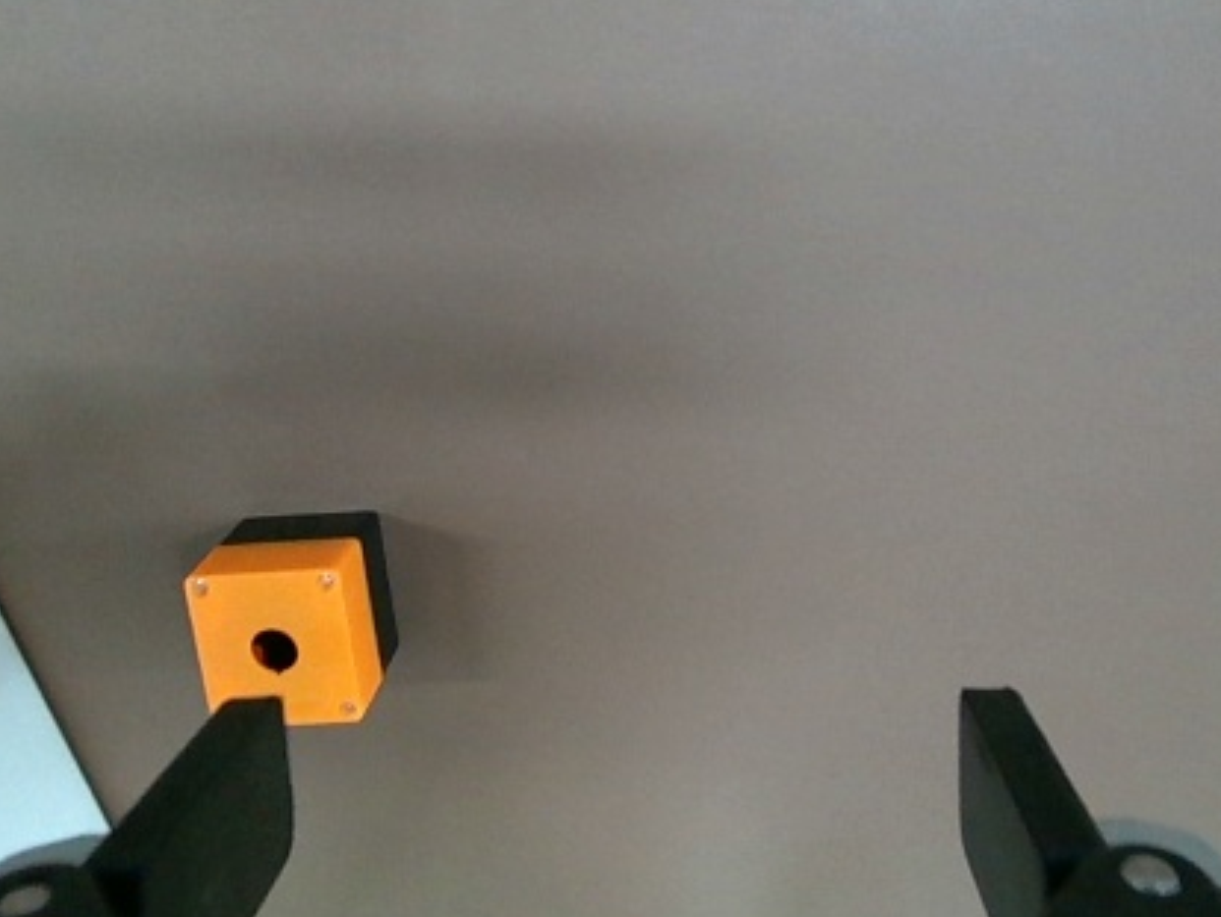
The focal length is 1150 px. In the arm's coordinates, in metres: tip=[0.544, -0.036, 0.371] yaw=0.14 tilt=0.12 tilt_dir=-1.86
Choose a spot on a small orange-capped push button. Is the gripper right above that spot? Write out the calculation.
Small orange-capped push button: pixel (290, 600)
Spot straight below the gripper: (707, 245)
Error right in the image ≈ -0.186 m
Error up in the image ≈ -0.149 m
Image right, in the arm's axes = (cos(yaw), sin(yaw)) = (cos(0.14), sin(0.14)) = (0.990, 0.140)
Image up, in the arm's axes = (-sin(yaw), cos(yaw)) = (-0.140, 0.990)
Move = error right × image right + error up × image up = -0.186 × (0.990, 0.140) + (-0.149) × (-0.140, 0.990) = (-0.163, -0.174) m
Goal = tip + move = (0.544, -0.036) + (-0.163, -0.174) = (0.381, -0.210) m
Distance to move = √((-0.163)² + (-0.174)²) = 0.238 m
Lined up (within 0.02 m)? 0.238 ≥ 0.02, so no
